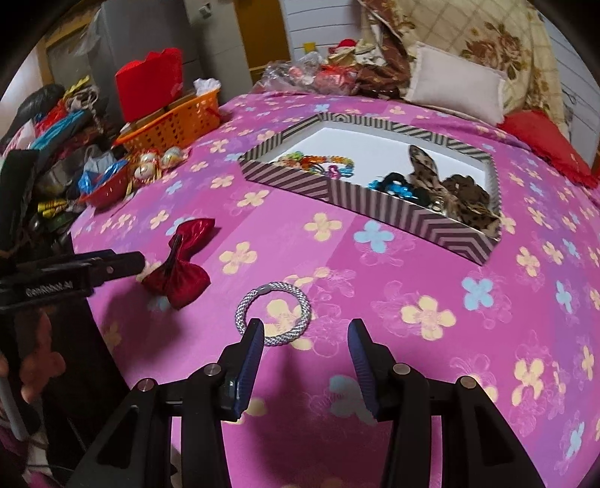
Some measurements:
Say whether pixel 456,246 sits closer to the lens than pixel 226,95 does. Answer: Yes.
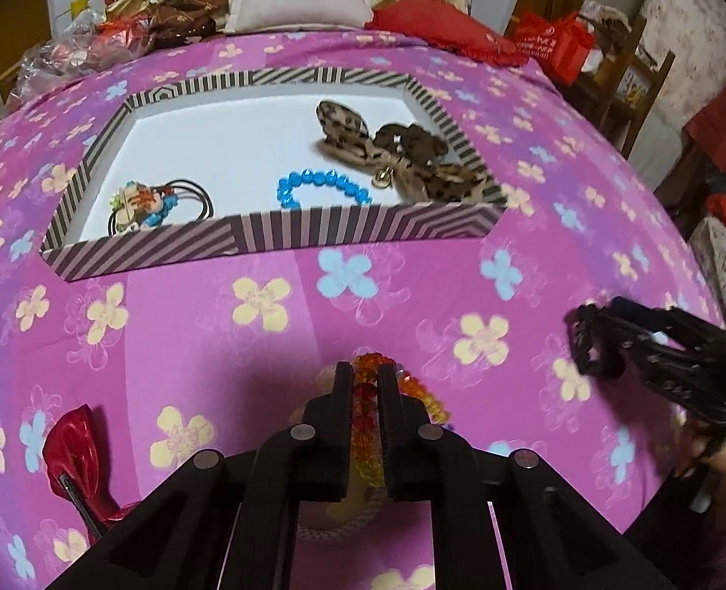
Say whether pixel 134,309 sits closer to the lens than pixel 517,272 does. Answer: Yes.
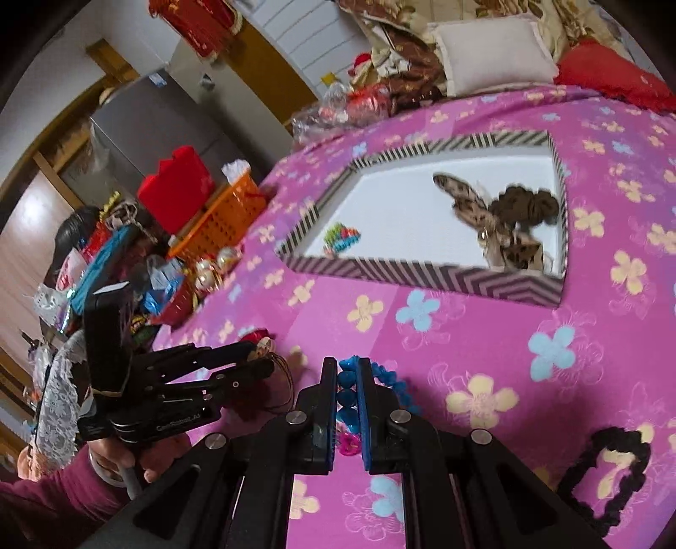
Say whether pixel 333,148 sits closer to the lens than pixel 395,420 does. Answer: No.
